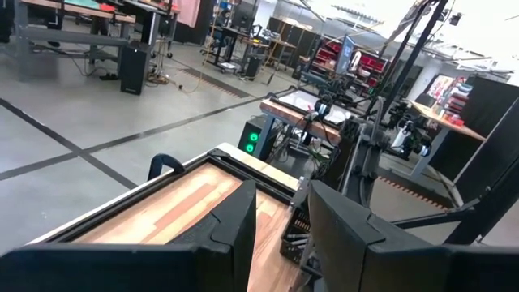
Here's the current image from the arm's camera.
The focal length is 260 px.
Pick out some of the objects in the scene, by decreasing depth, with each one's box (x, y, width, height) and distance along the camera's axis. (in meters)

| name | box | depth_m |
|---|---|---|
| black computer tower | [245, 57, 19, 23] | 5.917 |
| computer monitor | [232, 2, 23, 30] | 5.521 |
| black curtain | [268, 17, 51, 51] | 5.465 |
| black curtain | [430, 77, 89, 103] | 3.550 |
| black computer tower | [119, 41, 30, 54] | 3.402 |
| black curtain | [456, 101, 63, 102] | 3.233 |
| computer monitor | [336, 36, 18, 39] | 2.899 |
| black computer tower | [238, 115, 43, 46] | 2.424 |
| wooden workbench | [260, 100, 81, 45] | 1.845 |
| wooden workbench | [29, 144, 269, 148] | 0.601 |

